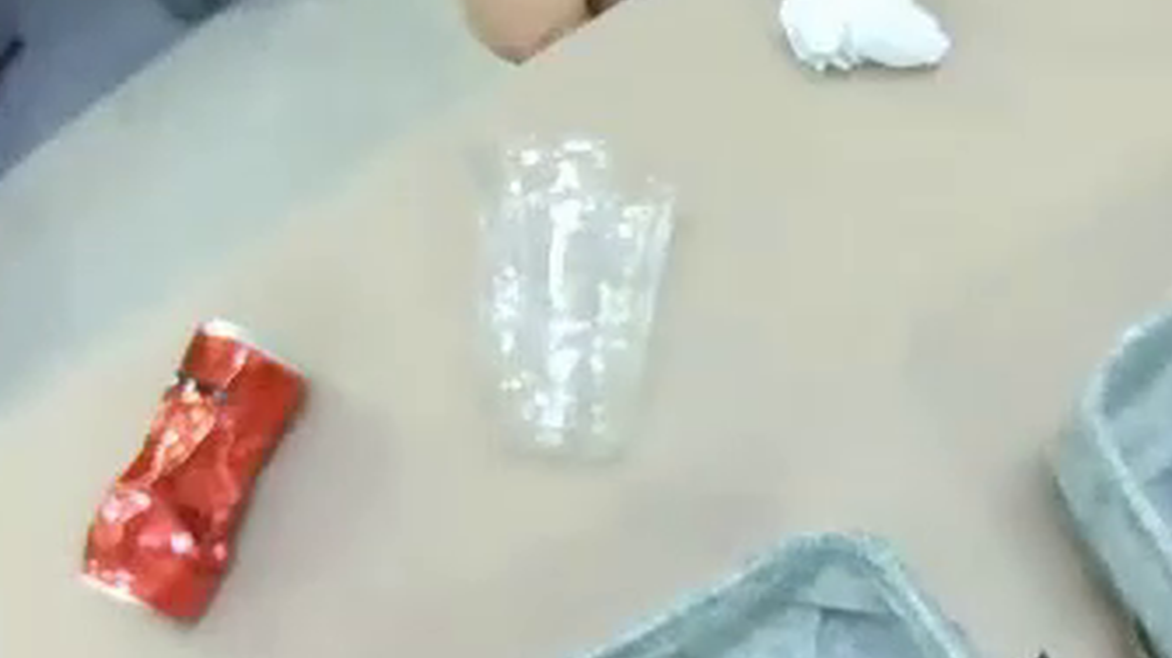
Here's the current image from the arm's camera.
With the gripper opened to 0.078 m, will the red can fit between the fingers? Return a boolean.
Answer:
True
Report the longest visible dimension of the red can. Use m. Digits only.
Answer:
0.120
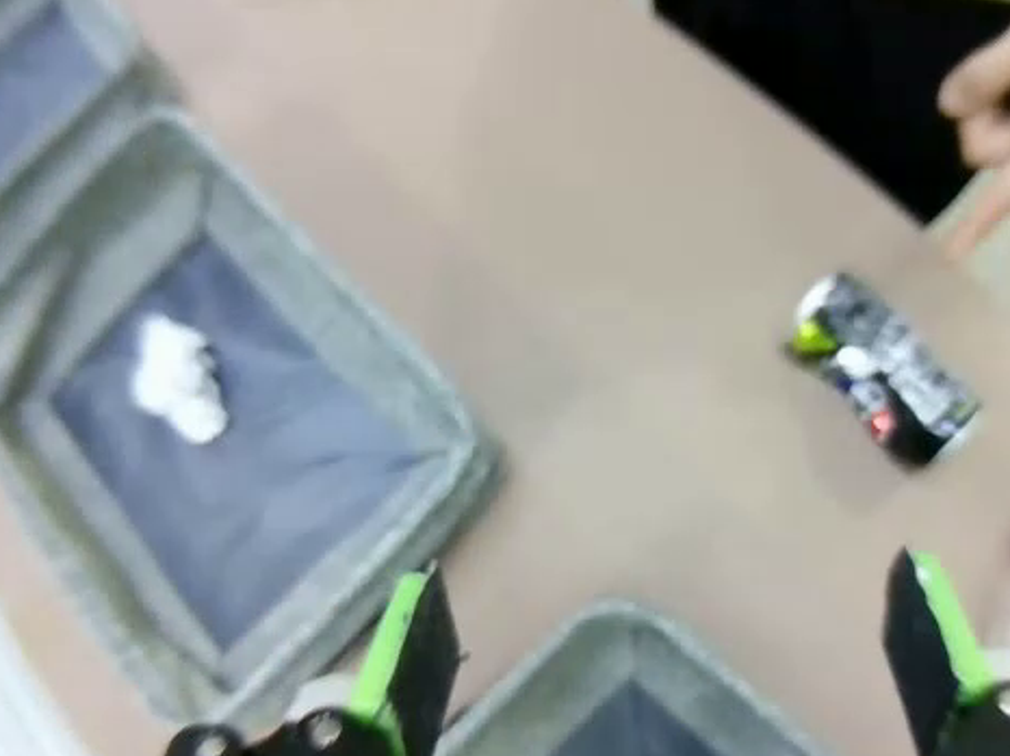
With the gripper opened to 0.1 m, will the dark can fit between the fingers? Return a boolean.
Answer:
True
Report the longest visible dimension of the dark can. Use m. Digits only.
Answer:
0.108
